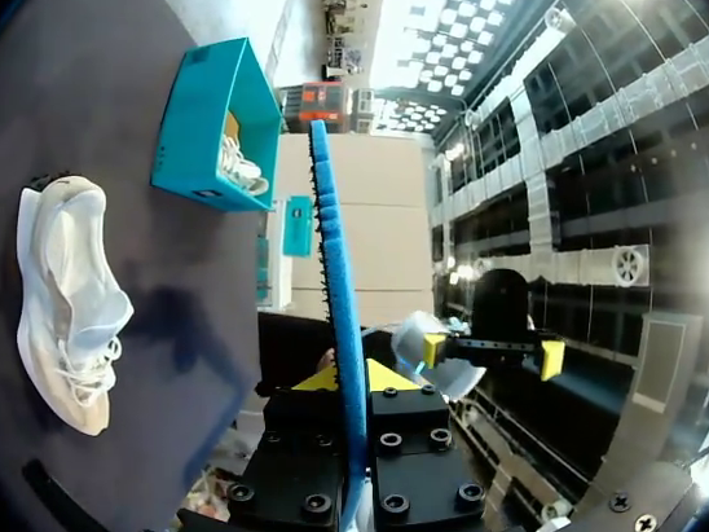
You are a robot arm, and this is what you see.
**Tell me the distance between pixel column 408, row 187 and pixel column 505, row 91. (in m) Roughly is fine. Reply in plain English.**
Measured in 3D, the distance from pixel column 408, row 187 to pixel column 505, row 91 is 5.6 m.

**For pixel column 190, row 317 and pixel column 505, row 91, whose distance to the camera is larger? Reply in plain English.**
For pixel column 190, row 317 versus pixel column 505, row 91, the deeper object is pixel column 505, row 91.

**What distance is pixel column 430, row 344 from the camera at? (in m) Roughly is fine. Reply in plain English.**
Pixel column 430, row 344 sits 0.2 m from the camera.

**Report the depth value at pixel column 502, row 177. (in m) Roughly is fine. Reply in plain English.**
In this image, the depth of pixel column 502, row 177 is roughly 5.8 m.

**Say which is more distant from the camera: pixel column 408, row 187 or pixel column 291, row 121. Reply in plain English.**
Of the two, pixel column 408, row 187 and pixel column 291, row 121, the farther is pixel column 291, row 121.

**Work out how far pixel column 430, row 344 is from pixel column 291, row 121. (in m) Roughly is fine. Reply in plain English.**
The 3D distance between pixel column 430, row 344 and pixel column 291, row 121 comes to 4.5 m.

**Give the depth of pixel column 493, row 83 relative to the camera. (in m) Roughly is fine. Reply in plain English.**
Pixel column 493, row 83 lies at roughly 5.7 m from the camera.

